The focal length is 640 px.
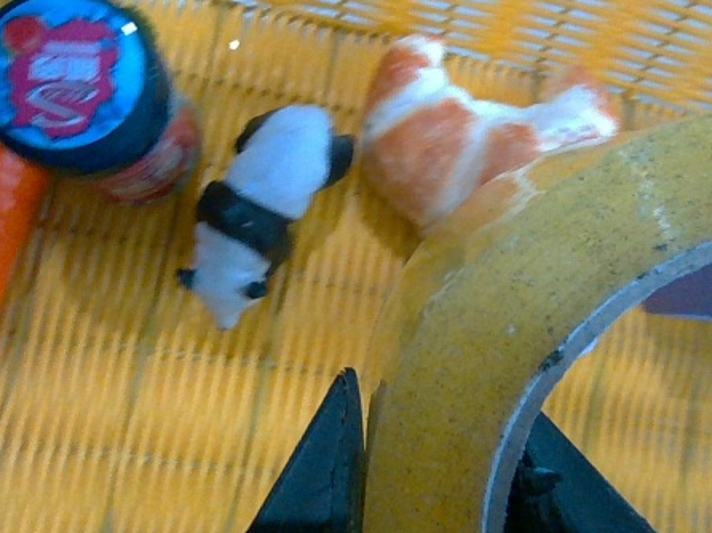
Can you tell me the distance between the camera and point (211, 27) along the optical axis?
0.244 meters

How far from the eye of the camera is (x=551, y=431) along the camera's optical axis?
82 millimetres

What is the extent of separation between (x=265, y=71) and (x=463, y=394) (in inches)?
7.88

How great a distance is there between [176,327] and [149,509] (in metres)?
0.065

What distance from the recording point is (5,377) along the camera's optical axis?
22.4cm

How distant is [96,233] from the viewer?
232 millimetres

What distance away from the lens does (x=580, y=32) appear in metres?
0.252

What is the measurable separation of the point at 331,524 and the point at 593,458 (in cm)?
21.9

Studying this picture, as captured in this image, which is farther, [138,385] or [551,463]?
[138,385]

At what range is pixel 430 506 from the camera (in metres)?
0.075

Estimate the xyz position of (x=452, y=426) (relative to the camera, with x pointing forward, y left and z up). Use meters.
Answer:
(0.074, -0.011, -0.019)

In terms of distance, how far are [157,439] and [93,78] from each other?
0.432 feet

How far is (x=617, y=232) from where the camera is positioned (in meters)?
0.071

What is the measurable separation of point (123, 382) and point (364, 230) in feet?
0.346

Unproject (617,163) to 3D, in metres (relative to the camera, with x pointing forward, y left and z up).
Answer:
(0.071, -0.029, 0.012)

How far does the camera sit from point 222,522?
0.757 feet

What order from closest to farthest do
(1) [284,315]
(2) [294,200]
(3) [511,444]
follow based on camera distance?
(3) [511,444]
(2) [294,200]
(1) [284,315]

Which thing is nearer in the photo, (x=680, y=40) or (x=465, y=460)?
(x=465, y=460)

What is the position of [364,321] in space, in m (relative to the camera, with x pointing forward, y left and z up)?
(0.247, -0.003, -0.021)

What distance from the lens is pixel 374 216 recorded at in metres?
0.251

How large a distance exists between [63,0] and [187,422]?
14.5 cm

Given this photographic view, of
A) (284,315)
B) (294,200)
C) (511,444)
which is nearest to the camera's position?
(511,444)

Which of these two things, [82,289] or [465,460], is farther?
[82,289]
